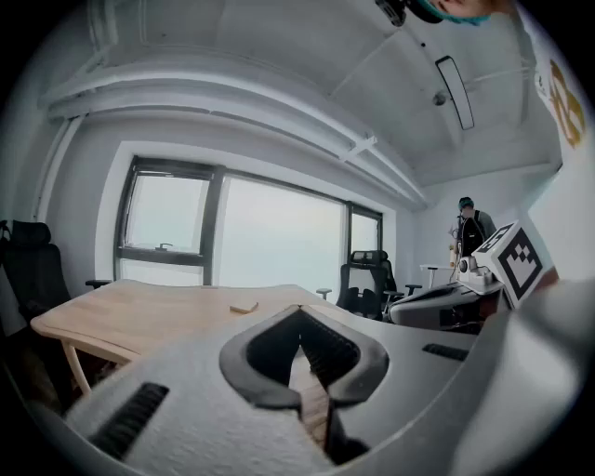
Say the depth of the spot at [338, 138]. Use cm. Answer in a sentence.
In camera coordinates, the spot at [338, 138] has a depth of 112cm.
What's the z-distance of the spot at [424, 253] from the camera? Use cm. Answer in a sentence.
The range from the camera to the spot at [424, 253] is 235cm.
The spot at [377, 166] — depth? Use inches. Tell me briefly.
From the lens, the spot at [377, 166] is about 57in away.
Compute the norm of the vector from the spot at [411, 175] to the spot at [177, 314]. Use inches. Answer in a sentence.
The vector from the spot at [411, 175] to the spot at [177, 314] has a length of 111in.
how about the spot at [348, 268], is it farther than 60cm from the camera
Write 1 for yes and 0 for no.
1
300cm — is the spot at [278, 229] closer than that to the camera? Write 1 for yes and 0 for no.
1
